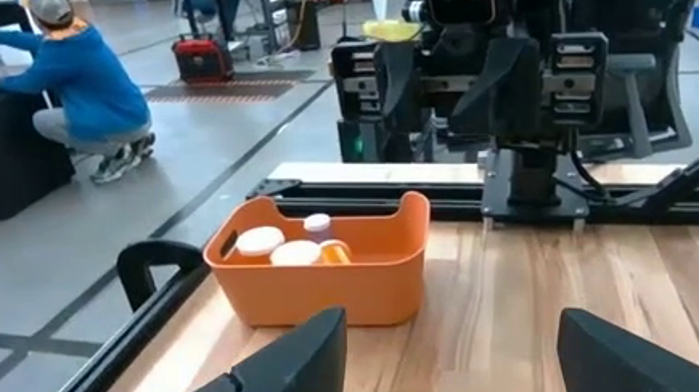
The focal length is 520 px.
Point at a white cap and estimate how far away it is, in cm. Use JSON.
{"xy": [299, 253], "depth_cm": 47.8}
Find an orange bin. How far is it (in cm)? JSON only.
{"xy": [277, 294], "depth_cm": 46.1}
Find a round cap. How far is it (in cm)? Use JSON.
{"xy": [317, 222], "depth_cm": 53.1}
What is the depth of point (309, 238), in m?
0.532
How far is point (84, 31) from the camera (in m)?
2.595
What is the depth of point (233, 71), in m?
4.977
